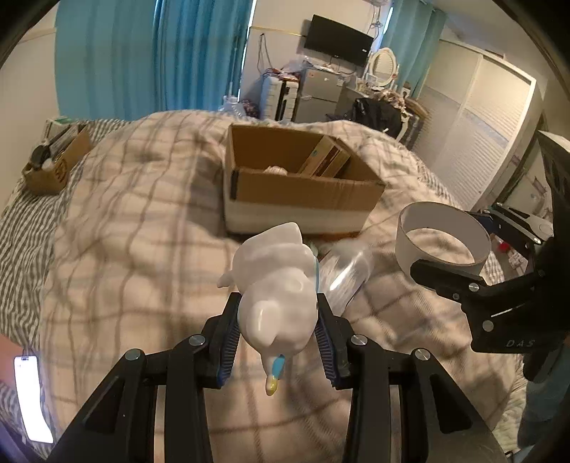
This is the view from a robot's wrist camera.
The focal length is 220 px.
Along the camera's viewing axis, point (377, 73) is 178.6 centimeters out.
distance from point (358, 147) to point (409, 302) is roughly 41.8 centimeters
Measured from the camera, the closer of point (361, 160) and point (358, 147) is point (361, 160).
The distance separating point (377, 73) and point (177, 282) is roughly 285.8 centimeters.
